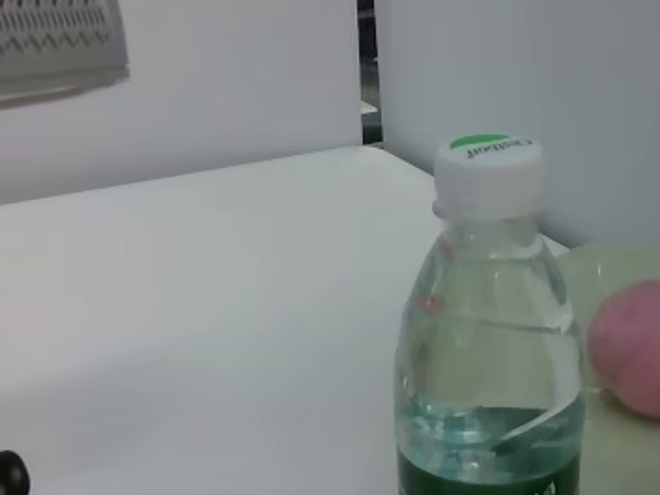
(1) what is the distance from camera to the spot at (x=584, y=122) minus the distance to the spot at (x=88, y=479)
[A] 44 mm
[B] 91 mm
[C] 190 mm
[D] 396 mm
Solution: C
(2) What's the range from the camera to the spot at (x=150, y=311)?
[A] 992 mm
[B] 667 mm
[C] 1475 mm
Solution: B
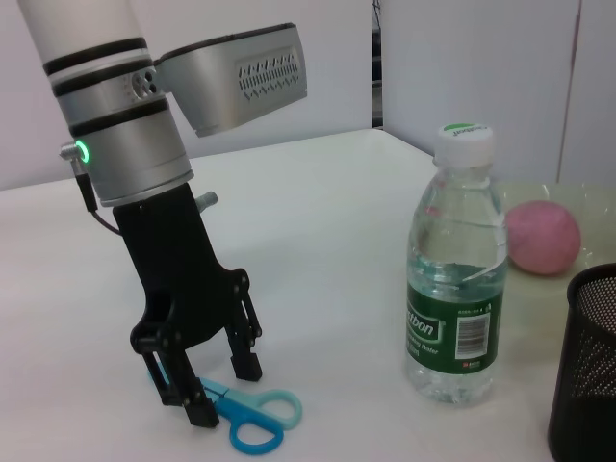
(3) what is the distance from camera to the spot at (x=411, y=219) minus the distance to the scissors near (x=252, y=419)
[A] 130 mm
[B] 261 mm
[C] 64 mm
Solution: B
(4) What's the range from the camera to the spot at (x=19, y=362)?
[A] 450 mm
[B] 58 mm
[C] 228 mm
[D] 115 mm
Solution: A
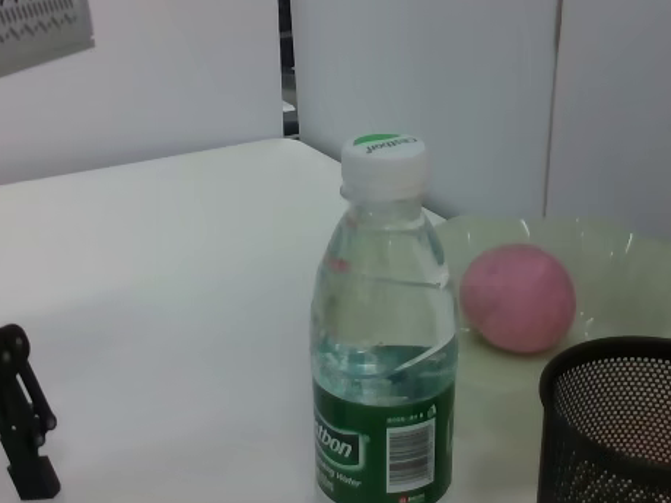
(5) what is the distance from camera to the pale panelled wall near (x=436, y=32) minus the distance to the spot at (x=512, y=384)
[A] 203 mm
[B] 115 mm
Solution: A
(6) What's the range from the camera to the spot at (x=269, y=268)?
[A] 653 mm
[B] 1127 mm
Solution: A
